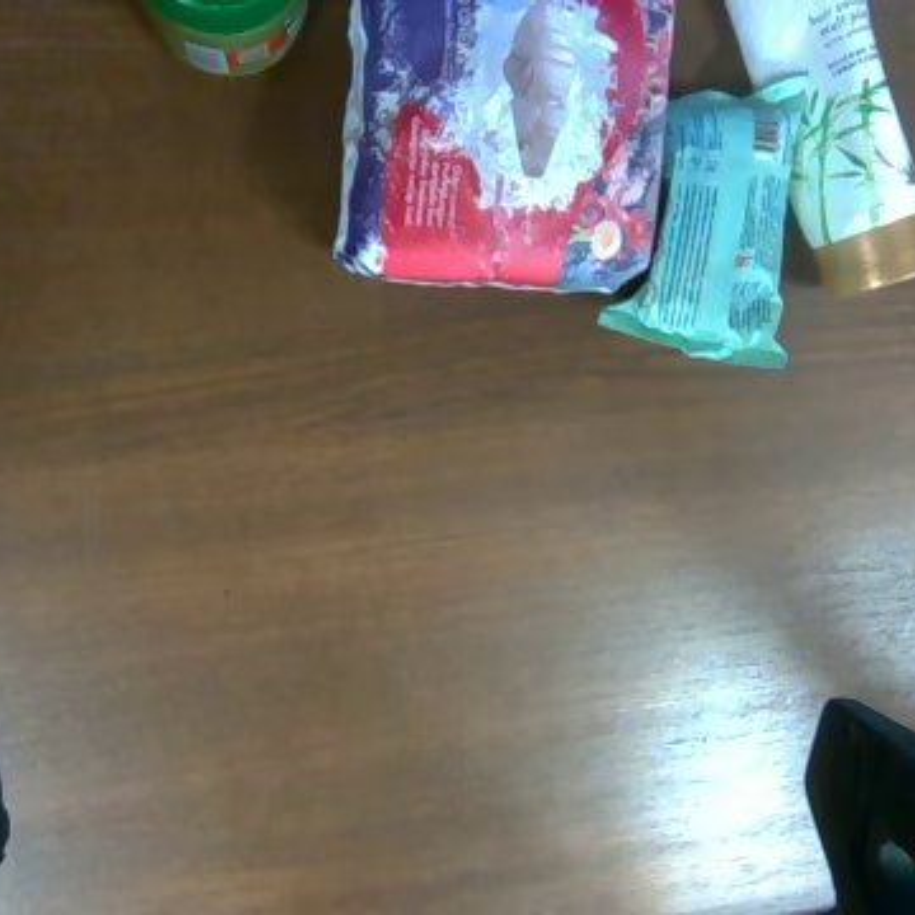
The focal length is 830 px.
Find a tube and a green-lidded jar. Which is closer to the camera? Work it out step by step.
Tube: at (817, 39), depth: about 34.9 cm
Green-lidded jar: at (230, 36), depth: about 29.4 cm
Depths: 29.4 < 34.9
Answer: green-lidded jar
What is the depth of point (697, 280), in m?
0.359
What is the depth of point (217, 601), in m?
0.394
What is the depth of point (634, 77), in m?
0.319
